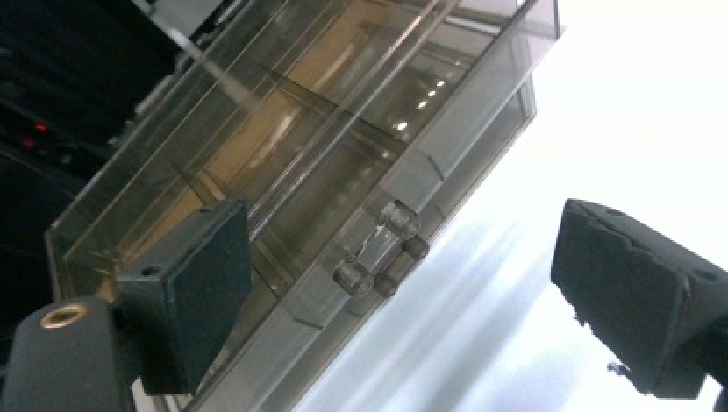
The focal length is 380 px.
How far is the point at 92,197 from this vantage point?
21.0 cm

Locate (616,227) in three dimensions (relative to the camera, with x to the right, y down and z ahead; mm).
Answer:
(53, 4, 79)

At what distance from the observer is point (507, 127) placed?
0.670 ft

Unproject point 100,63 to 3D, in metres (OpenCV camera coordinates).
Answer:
(-1.047, -0.566, 1.510)

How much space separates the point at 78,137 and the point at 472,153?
1530mm

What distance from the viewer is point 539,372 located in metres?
0.17

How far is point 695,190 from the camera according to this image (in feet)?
0.54

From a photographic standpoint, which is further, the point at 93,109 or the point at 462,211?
the point at 93,109

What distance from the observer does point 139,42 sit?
157.0cm

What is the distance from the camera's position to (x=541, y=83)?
0.729 feet

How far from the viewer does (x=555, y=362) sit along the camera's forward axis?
0.16 m

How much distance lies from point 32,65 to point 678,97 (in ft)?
5.84

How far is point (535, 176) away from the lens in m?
0.20

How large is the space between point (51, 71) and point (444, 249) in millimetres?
1767

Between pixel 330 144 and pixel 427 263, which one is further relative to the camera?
pixel 427 263

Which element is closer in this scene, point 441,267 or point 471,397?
point 471,397

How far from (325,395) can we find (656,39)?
262mm

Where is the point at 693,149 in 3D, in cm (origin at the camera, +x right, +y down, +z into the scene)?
(15.1, -2.6, 17.2)

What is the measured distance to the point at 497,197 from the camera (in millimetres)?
207

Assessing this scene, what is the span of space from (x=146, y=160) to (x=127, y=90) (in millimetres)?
1723

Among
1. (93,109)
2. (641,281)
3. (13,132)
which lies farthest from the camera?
(93,109)

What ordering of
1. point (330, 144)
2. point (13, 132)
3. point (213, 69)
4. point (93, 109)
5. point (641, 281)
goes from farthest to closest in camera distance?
point (93, 109) > point (13, 132) > point (213, 69) > point (330, 144) > point (641, 281)
